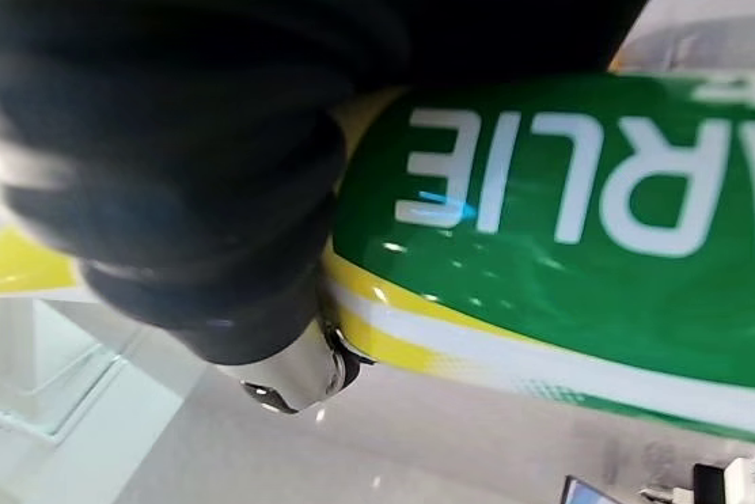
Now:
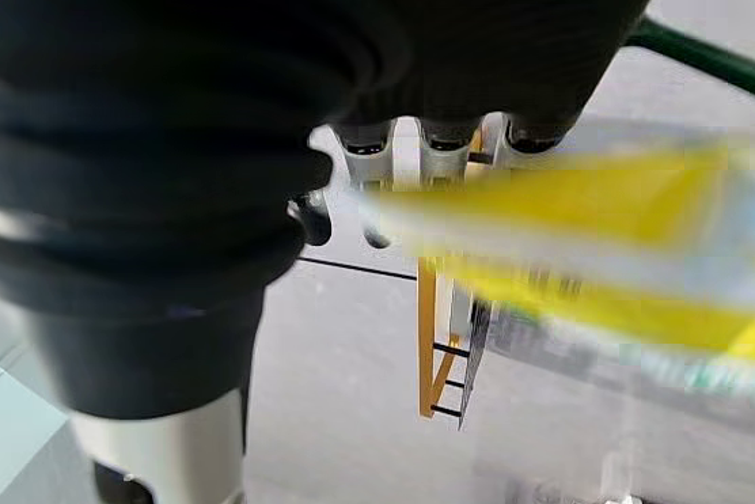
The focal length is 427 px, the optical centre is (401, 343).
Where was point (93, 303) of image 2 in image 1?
moved
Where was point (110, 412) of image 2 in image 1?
moved
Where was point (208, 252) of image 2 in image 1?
on the gripper
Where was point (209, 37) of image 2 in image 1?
on the gripper
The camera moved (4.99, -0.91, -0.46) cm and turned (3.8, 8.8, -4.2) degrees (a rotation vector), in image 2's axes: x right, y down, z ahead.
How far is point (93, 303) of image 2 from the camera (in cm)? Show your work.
Same point in image 1: it moved, so can't triangulate
Depth ~ 6.3 cm
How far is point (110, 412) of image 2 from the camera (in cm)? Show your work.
Same point in image 1: it moved, so can't triangulate
Depth ~ 7.6 cm
